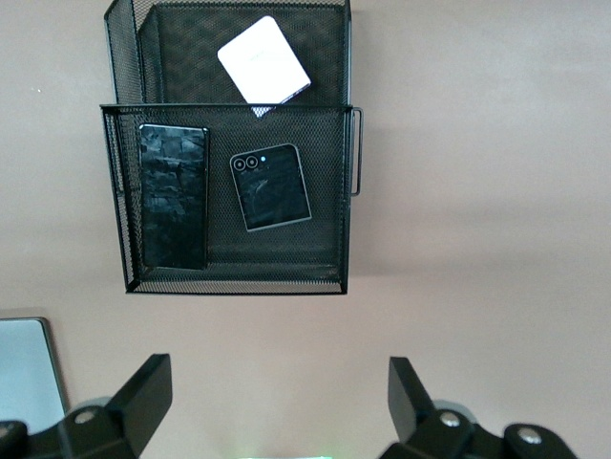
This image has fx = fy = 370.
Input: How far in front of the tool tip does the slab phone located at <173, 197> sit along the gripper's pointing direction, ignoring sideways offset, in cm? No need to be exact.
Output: 24 centimetres
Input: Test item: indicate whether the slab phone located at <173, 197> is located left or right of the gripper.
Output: left
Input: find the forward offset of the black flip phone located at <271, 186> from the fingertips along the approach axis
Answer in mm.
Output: 236 millimetres
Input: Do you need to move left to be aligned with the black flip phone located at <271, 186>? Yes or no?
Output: yes
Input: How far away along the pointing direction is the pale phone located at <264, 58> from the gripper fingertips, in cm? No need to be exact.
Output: 35 centimetres
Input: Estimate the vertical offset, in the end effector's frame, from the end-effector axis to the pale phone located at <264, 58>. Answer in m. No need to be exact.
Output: 0.25 metres up
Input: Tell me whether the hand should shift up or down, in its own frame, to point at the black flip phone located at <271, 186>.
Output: up
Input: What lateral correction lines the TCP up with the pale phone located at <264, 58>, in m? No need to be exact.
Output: 0.04 metres left
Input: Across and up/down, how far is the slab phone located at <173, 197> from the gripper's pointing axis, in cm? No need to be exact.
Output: 13 centimetres left, 7 centimetres up
